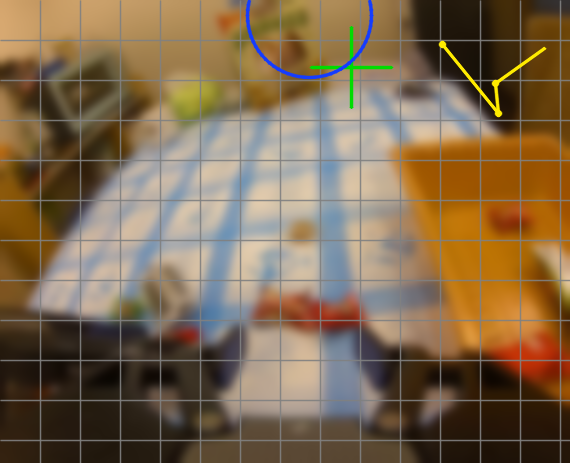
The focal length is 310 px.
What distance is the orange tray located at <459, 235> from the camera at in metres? 0.269 metres
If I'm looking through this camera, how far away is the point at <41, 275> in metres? 0.922 metres
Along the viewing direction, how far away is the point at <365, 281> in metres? 0.263 metres
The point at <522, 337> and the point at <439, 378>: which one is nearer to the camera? The point at <439, 378>
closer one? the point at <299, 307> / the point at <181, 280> The point at <299, 307>
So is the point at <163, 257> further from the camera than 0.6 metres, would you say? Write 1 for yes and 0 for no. 0
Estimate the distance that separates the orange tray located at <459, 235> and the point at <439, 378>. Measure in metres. 0.235 metres
